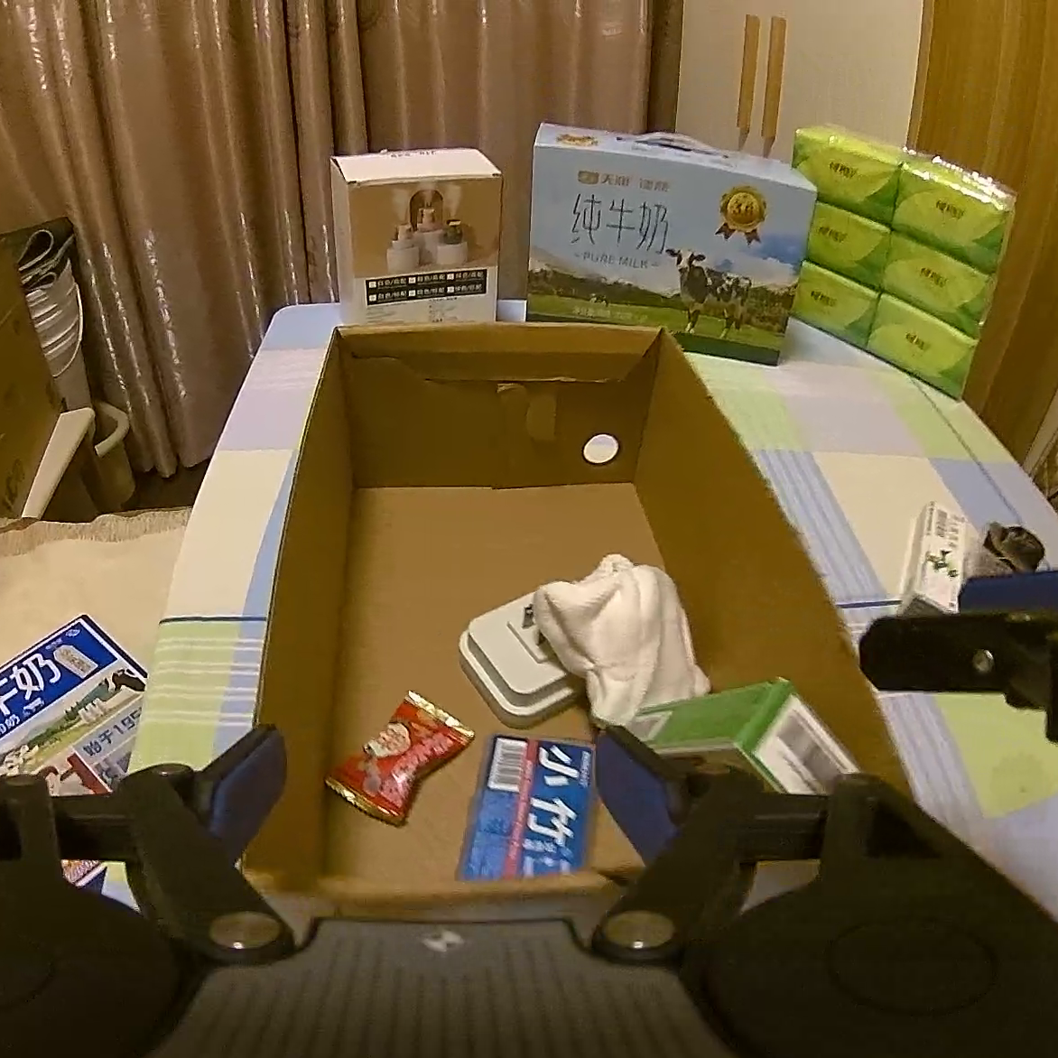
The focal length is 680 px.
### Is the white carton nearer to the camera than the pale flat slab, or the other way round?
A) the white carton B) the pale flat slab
B)

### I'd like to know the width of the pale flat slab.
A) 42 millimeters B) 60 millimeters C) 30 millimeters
A)

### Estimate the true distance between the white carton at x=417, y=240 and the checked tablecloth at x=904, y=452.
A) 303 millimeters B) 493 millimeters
B)

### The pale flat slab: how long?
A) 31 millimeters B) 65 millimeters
B)

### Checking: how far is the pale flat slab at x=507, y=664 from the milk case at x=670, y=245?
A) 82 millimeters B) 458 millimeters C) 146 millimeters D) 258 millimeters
B)

